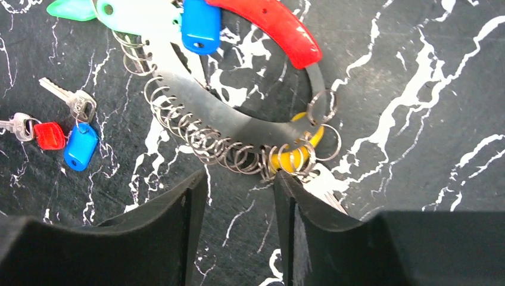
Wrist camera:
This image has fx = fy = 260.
Out of the bare silver key at (18, 125) and the blue tag at (83, 140), which is closer to the end effector? Reply in plain English. Answer: Between the blue tag at (83, 140) and the bare silver key at (18, 125), the end-of-arm tool is nearest to the blue tag.
I need the approach-axis distance from the fingertips to the red grip at (265, 12). Reply in plain English. Answer: Looking down the gripper's axis, the fingertips are behind the red grip at (265, 12) by 6.8 centimetres.
distance left right from fingers to the red tag at (49, 135)? Reply in plain English. Answer: In the left-right direction, the red tag at (49, 135) is displaced from the claw by 15.7 centimetres to the left.
Teleop check — nudging the hand 2 centimetres forward, would it still be short of the red tag at (49, 135)? True or false? Answer: true
